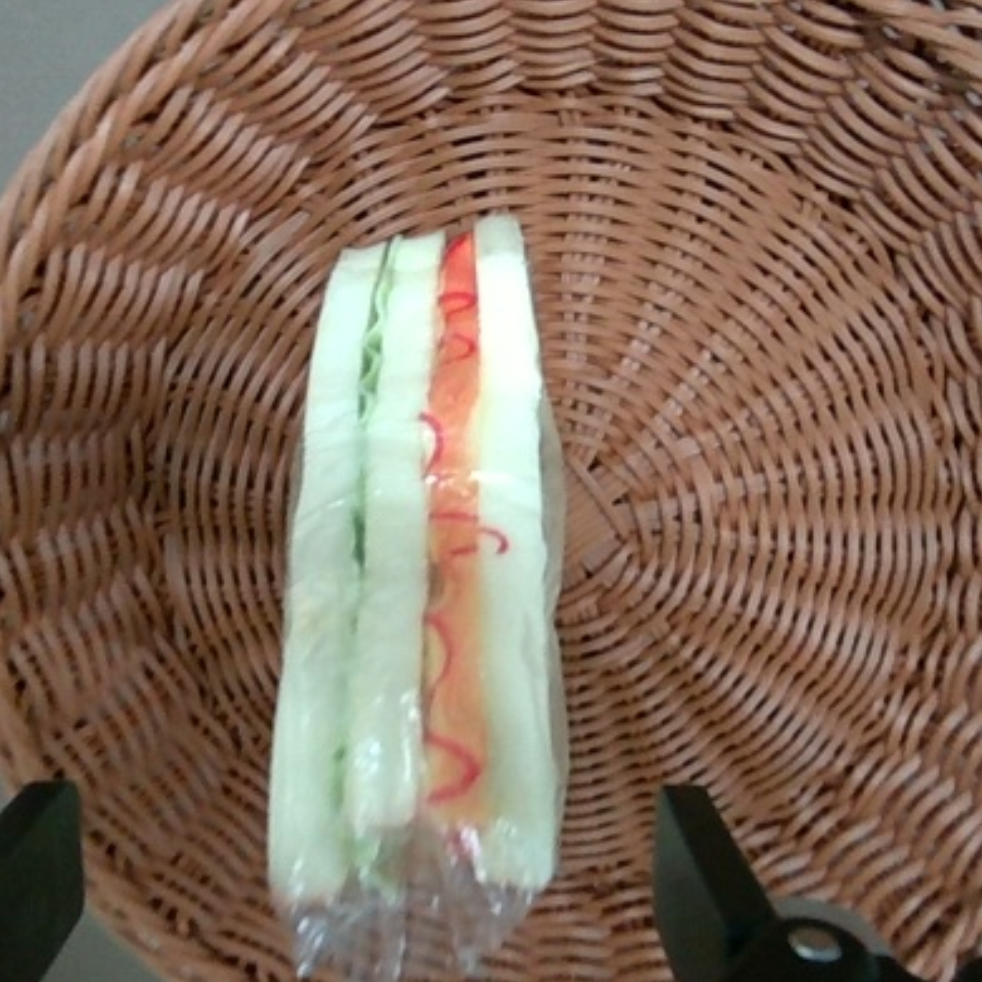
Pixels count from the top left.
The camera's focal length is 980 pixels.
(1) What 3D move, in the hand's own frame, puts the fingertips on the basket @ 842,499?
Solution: Looks like 11.7 centimeters to the right, 3.3 centimeters up and 10.1 centimeters forward.
